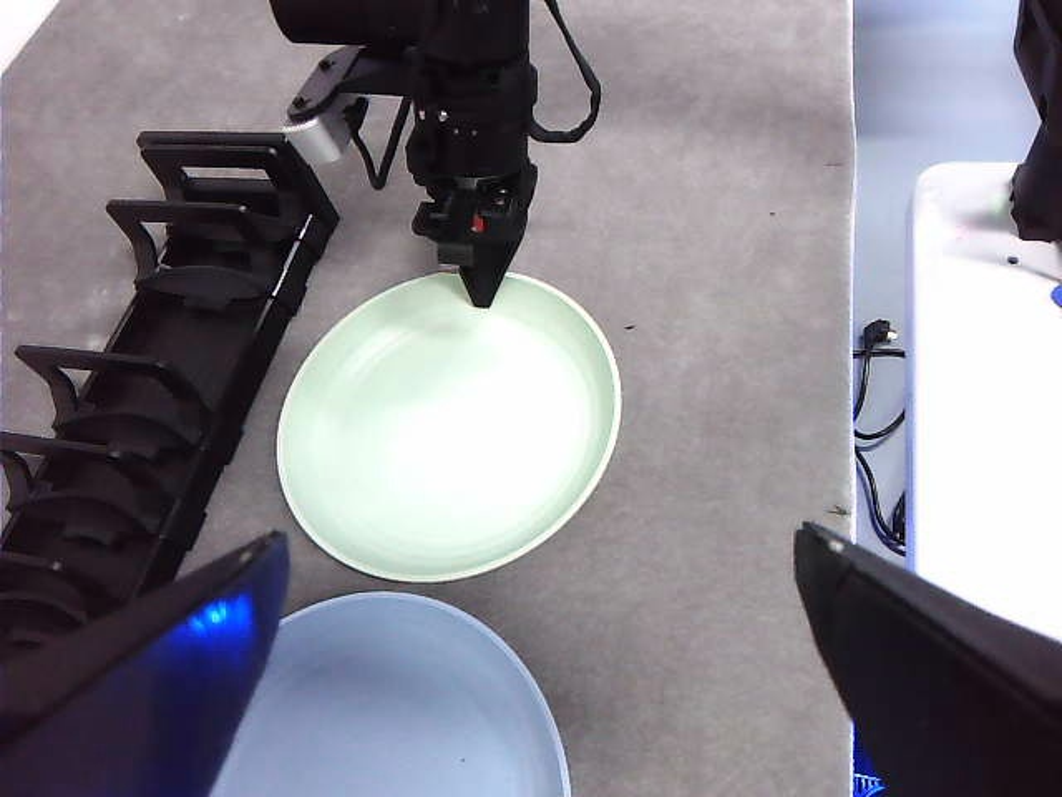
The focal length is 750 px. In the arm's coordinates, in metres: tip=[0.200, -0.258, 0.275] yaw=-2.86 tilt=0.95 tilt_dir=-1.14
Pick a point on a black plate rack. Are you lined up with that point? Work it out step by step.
Black plate rack: pixel (108, 510)
Spot straight below the gripper: (673, 778)
Error right in the picture ≈ -0.304 m
Error up in the picture ≈ 0.142 m
Picture right, in the arm's axes = (cos(yaw), sin(yaw)) = (cos(-2.86), sin(-2.86)) = (-0.961, -0.278)
Picture up, in the arm's axes = (-sin(yaw), cos(yaw)) = (0.278, -0.961)
Move = error right * picture right + error up * picture up = -0.304 * (-0.961, -0.278) + 0.142 * (0.278, -0.961) = (0.332, -0.052) m
Target = tip + move = (0.200, -0.258) + (0.332, -0.052) = (0.532, -0.310) m
Length of the move = sqrt(0.332^2 + (-0.052)^2) = 0.336 m
Lined up (within 0.02 m)? 0.336 >= 0.02, so no
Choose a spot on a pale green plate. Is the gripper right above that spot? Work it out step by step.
Pale green plate: pixel (448, 432)
Spot straight below the gripper: (673, 778)
Error right in the picture ≈ -0.113 m
Error up in the picture ≈ 0.186 m
Picture right, in the arm's axes = (cos(yaw), sin(yaw)) = (cos(-2.86), sin(-2.86)) = (-0.961, -0.278)
Picture up, in the arm's axes = (-sin(yaw), cos(yaw)) = (0.278, -0.961)
Move = error right * picture right + error up * picture up = -0.113 * (-0.961, -0.278) + 0.186 * (0.278, -0.961) = (0.160, -0.147) m
Target = tip + move = (0.200, -0.258) + (0.160, -0.147) = (0.360, -0.405) m
Length of the move = sqrt(0.160^2 + (-0.147)^2) = 0.217 m
Lined up (within 0.02 m)? 0.217 >= 0.02, so no
